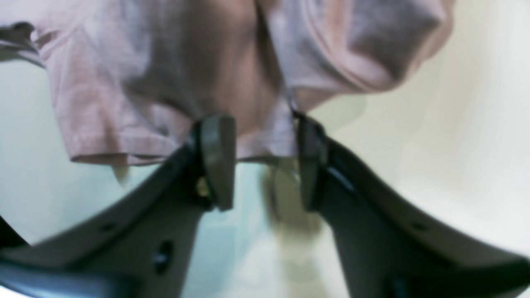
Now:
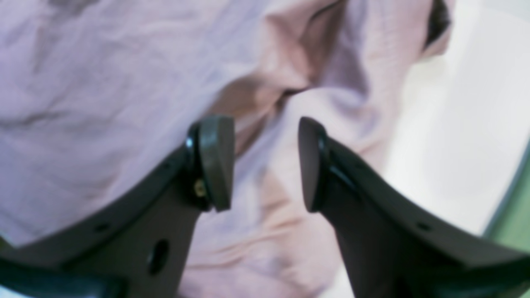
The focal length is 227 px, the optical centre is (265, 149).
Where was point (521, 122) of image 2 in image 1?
out of view
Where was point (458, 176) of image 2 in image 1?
out of view
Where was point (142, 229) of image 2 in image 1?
on the gripper
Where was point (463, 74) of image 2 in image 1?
out of view
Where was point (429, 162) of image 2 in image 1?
out of view
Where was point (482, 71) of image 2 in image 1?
out of view
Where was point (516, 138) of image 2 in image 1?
out of view
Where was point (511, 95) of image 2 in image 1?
out of view
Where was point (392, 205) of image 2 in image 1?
on the gripper
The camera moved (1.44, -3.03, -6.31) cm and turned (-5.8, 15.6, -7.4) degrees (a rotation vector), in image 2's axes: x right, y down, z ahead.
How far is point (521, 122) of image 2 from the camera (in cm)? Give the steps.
In image 1: out of view, so can't triangulate
Estimated depth ≈ 19.1 cm
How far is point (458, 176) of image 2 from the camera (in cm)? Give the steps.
In image 1: out of view, so can't triangulate
Estimated depth ≈ 19.6 cm
